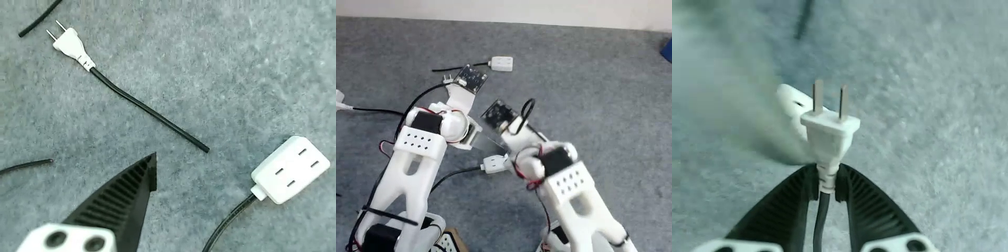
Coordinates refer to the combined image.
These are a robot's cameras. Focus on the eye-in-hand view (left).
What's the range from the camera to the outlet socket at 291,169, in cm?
17.3 centimetres
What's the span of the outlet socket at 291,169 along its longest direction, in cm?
5.6 centimetres
